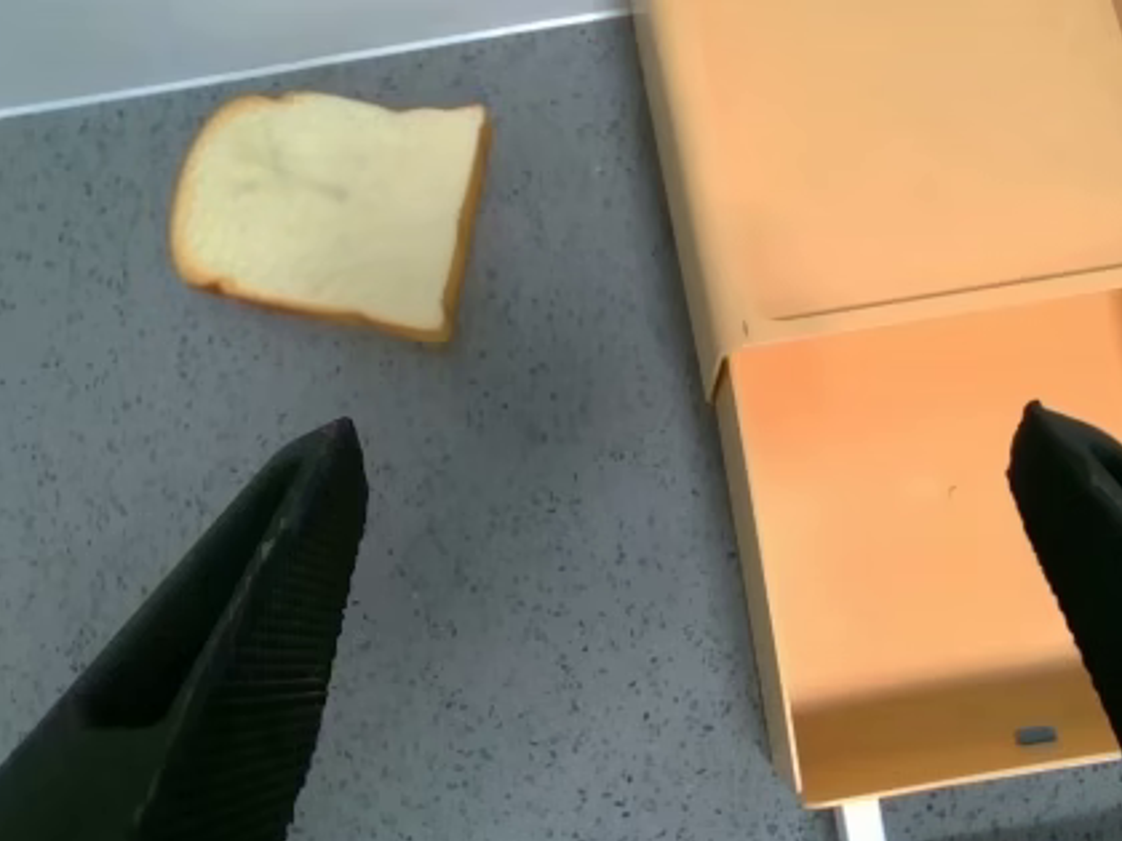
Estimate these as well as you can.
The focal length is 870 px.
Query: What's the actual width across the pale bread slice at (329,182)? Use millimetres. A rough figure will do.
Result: 136
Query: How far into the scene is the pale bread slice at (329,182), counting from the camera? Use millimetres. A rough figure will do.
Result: 390
